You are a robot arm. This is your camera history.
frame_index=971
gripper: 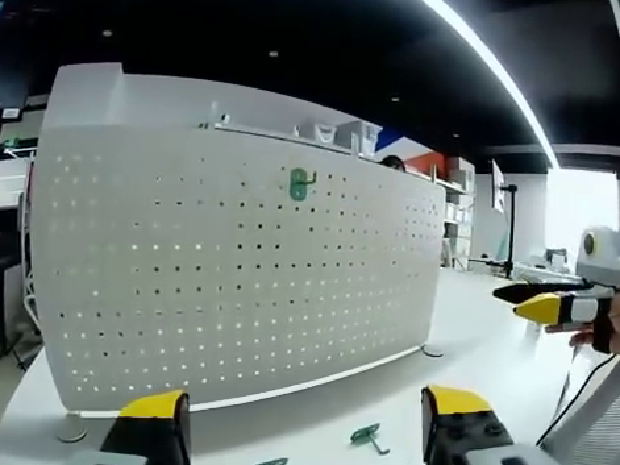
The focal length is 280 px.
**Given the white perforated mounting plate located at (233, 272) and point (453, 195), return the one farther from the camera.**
point (453, 195)

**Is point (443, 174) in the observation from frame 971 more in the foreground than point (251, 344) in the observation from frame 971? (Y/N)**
N

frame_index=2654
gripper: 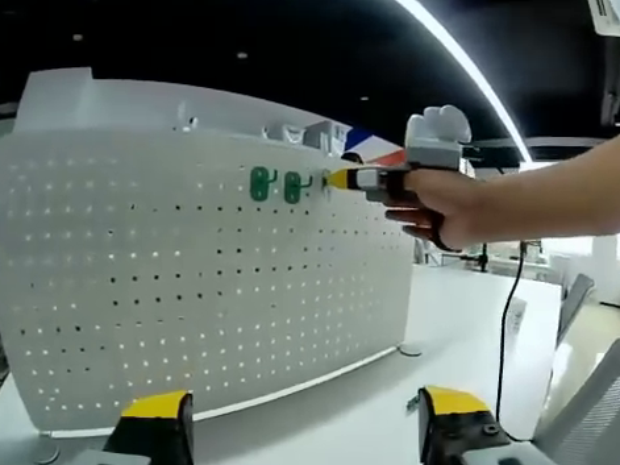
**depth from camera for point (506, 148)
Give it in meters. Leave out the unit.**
4.217

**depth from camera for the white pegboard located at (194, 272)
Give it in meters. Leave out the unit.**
0.301

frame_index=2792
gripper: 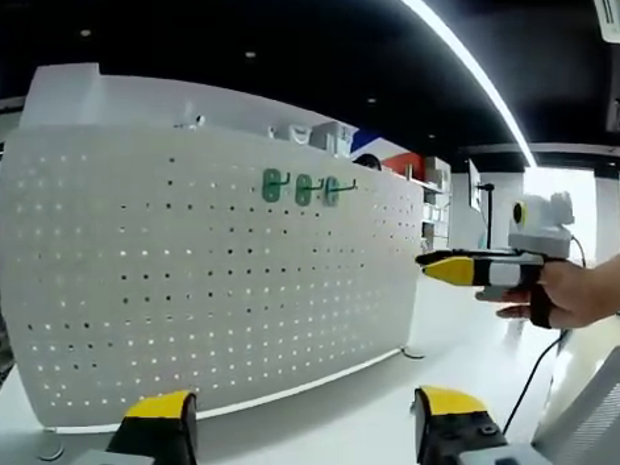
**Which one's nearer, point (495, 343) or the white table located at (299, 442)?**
white table located at (299, 442)

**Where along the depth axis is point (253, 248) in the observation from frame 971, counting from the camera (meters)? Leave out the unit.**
0.346

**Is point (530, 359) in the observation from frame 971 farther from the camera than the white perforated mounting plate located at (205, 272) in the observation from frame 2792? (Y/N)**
Y

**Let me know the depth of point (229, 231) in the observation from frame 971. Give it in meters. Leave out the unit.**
0.328

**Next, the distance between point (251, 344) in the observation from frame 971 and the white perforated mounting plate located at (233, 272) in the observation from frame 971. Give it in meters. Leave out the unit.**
0.106

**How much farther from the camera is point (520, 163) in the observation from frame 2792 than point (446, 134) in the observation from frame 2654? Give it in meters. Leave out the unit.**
3.919

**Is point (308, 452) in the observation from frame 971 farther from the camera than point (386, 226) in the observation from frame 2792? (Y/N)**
N

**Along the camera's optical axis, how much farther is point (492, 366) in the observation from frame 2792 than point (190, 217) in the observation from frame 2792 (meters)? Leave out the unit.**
0.165

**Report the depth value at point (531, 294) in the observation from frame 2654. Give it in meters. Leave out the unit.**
1.069

